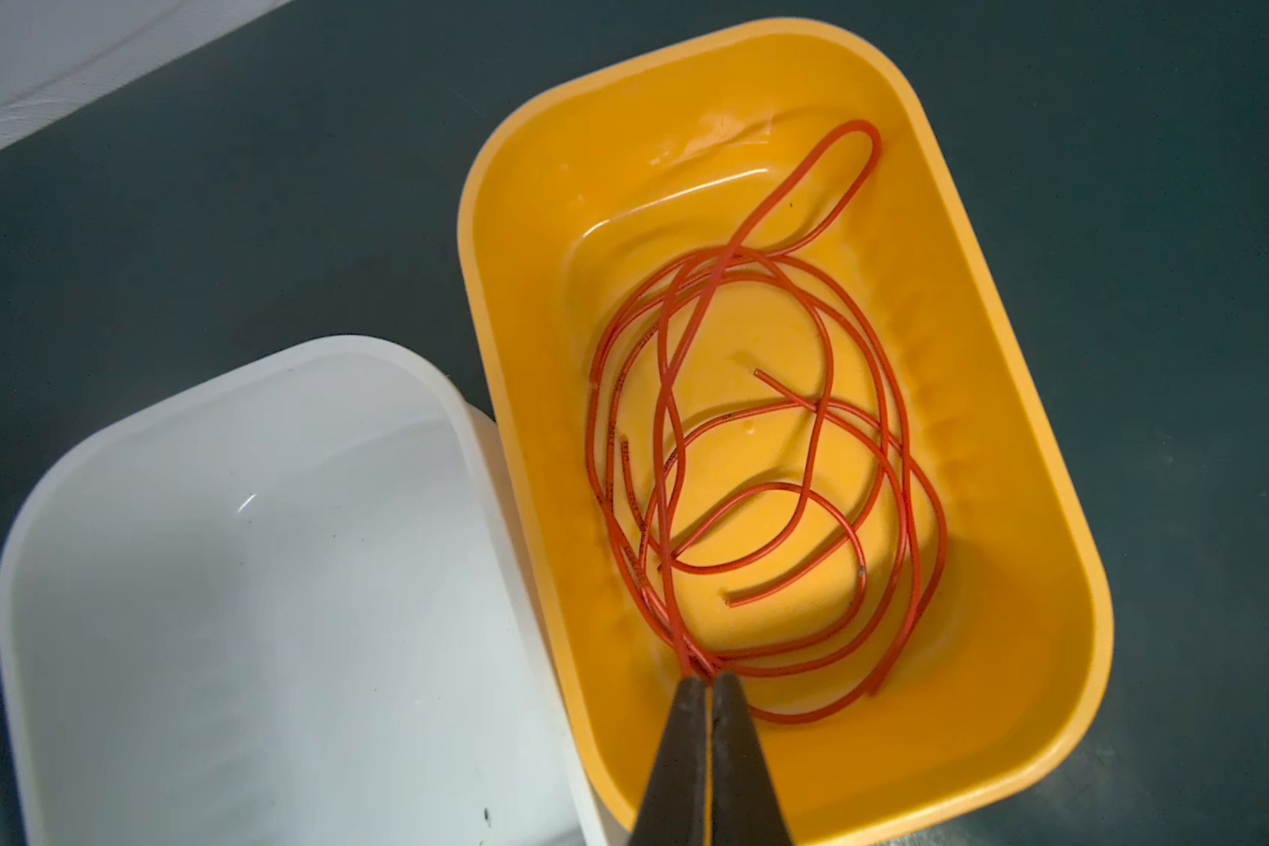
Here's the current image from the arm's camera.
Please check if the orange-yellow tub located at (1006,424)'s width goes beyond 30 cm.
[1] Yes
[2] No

[2]

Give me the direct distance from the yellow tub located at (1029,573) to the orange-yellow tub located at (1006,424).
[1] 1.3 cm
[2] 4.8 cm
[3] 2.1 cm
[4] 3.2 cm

[2]

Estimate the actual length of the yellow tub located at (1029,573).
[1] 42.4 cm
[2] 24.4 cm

[2]

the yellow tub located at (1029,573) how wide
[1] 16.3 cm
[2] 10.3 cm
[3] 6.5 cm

[1]

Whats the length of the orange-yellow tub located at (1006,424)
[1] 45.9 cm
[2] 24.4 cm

[2]

